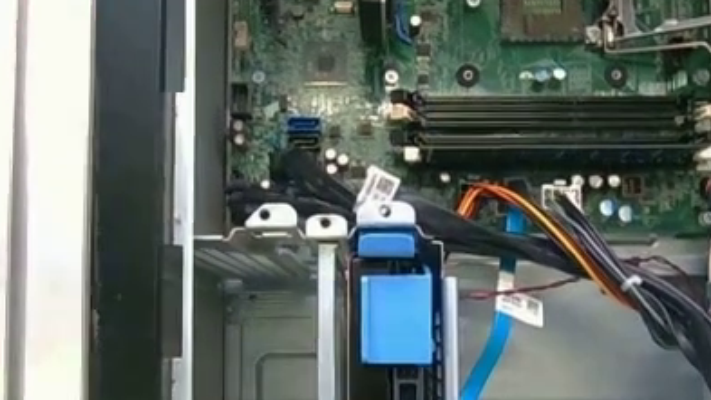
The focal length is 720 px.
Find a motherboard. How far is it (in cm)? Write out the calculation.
Location: (460, 17)
Edges: (232, 33), (710, 42)
Apparent span = sqrt((710 - 232)^2 + (42 - 33)^2) = 478 px
Physical span ≈ 23.7 cm
Distance from the camera = focal length * physical span / apparent span = 720 * 23.7 / 478 = 35.7 cm
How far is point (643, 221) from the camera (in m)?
0.36
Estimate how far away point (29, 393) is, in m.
0.37
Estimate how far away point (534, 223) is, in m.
0.32
